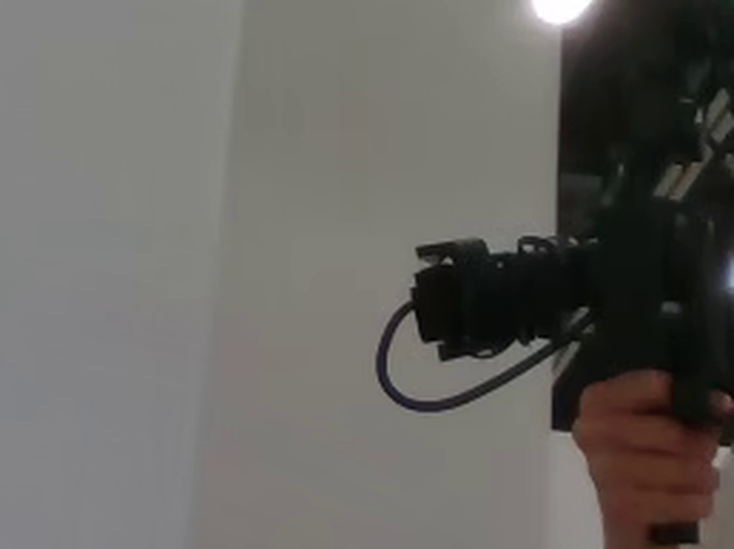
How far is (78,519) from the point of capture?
865 millimetres

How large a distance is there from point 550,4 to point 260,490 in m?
0.689

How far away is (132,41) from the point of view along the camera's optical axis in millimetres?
962

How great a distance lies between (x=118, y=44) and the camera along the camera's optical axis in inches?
37.79

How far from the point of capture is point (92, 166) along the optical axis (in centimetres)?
93.2

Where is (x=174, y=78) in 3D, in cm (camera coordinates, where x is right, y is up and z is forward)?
(-10.7, 11.0, 96.0)

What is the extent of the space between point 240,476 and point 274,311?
197 millimetres

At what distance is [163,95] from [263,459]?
1.007 m

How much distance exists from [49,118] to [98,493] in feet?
0.690

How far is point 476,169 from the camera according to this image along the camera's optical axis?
2.041 metres

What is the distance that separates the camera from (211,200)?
94.1 centimetres

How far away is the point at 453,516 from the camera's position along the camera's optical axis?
6.213 ft

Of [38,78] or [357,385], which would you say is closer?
[38,78]

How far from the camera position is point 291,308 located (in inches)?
78.12

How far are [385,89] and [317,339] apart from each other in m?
0.326

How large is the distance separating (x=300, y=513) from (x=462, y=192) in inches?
16.64

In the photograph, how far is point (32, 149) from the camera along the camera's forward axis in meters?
0.928

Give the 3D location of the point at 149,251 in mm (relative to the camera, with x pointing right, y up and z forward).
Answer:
(-116, 12, 922)

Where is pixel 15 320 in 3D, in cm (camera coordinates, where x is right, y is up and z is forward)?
(-18.3, -2.4, 89.4)
